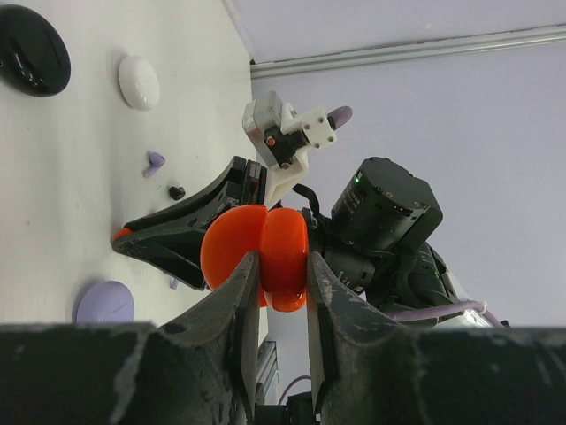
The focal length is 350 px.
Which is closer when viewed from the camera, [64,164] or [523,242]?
[64,164]

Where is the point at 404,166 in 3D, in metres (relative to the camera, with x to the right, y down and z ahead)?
(0.299, -0.115, 0.888)

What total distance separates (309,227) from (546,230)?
32.96 inches

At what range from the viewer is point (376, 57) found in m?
0.882

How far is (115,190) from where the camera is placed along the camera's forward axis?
11.45 inches

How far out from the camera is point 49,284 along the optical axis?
21.5 centimetres

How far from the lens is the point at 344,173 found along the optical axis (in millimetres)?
904

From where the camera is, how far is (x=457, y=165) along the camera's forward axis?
2.849ft

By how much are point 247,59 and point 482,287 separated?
82.3 centimetres

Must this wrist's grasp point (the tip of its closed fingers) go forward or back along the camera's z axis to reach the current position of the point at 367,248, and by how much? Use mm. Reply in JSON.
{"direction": "forward", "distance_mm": 112}

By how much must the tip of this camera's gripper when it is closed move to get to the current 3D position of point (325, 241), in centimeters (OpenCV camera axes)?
(3.2, 0.4, 12.8)

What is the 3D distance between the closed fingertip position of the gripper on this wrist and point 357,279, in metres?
0.152

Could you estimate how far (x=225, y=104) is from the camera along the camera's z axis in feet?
2.098

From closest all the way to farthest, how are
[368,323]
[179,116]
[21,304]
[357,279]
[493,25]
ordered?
[368,323], [21,304], [357,279], [179,116], [493,25]

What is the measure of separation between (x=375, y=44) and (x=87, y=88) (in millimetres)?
790

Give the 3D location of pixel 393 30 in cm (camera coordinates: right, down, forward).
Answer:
(25.2, -43.3, 81.7)

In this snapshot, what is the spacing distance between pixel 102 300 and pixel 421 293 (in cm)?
24.2

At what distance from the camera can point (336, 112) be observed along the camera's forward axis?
0.210 m

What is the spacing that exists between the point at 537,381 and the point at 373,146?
906 mm

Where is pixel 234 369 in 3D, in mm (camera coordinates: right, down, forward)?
(-11, 33, 72)

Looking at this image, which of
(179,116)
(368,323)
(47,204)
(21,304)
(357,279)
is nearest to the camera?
(368,323)

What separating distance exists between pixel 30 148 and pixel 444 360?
252 millimetres

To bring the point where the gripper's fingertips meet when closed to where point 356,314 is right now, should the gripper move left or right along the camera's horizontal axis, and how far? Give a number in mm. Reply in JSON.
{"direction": "right", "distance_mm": 18}

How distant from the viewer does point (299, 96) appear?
92.4cm

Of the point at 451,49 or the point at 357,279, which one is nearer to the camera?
the point at 357,279

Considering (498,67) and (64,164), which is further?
(498,67)

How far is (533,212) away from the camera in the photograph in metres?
0.846
